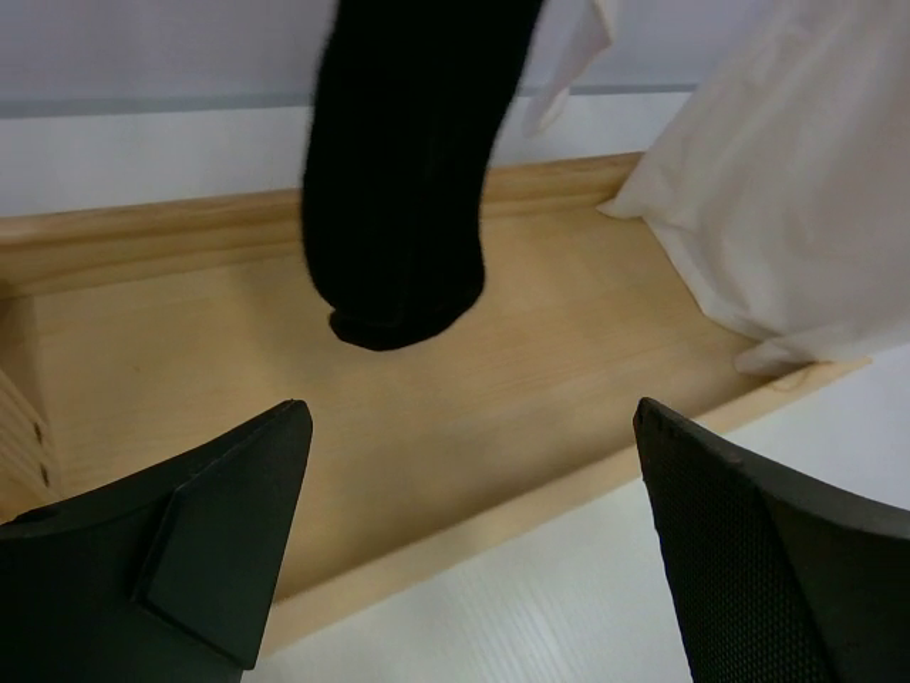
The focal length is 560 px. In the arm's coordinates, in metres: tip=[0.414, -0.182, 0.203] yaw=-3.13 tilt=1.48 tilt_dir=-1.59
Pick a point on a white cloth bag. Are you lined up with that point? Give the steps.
White cloth bag: pixel (772, 191)
Spot straight below the gripper: (366, 563)
Error right in the image ≈ 0.238 m
Error up in the image ≈ 0.234 m
Image right, in the arm's axes = (cos(yaw), sin(yaw)) = (cos(-3.13), sin(-3.13)) = (-1.000, -0.012)
Image up, in the arm's axes = (-sin(yaw), cos(yaw)) = (0.012, -1.000)
Move = error right * image right + error up * image up = 0.238 * (-1.000, -0.012) + 0.234 * (0.012, -1.000) = (-0.235, -0.237) m
Target = tip + move = (0.414, -0.182) + (-0.235, -0.237) = (0.179, -0.419) m
Length of the move = sqrt((-0.235)^2 + (-0.237)^2) = 0.334 m
Lined up (within 0.02 m)? 0.334 >= 0.02, so no
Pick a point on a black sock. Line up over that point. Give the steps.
Black sock: pixel (393, 178)
Spot straight below the gripper: (366, 563)
Error right in the image ≈ -0.028 m, ignoring height (the point only appears right of the landing spot because of the viewpoint)
Error up in the image ≈ 0.065 m
Image right, in the arm's axes = (cos(yaw), sin(yaw)) = (cos(-3.13), sin(-3.13)) = (-1.000, -0.012)
Image up, in the arm's axes = (-sin(yaw), cos(yaw)) = (0.012, -1.000)
Move = error right * image right + error up * image up = -0.028 * (-1.000, -0.012) + 0.065 * (0.012, -1.000) = (0.029, -0.065) m
Target = tip + move = (0.414, -0.182) + (0.029, -0.065) = (0.443, -0.247) m
Length of the move = sqrt(0.029^2 + (-0.065)^2) = 0.071 m
Lined up to begin with (within 0.02 m)? 0.071 >= 0.02, so no
